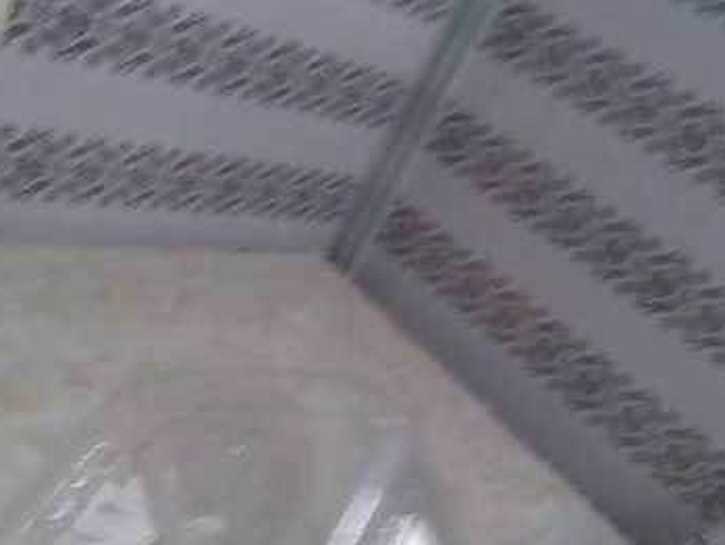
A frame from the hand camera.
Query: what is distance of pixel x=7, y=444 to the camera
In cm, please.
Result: 50.8
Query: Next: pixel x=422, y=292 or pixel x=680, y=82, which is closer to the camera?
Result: pixel x=680, y=82
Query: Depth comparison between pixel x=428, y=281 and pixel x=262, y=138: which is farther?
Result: pixel x=428, y=281
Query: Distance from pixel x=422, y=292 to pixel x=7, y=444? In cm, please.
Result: 60.5
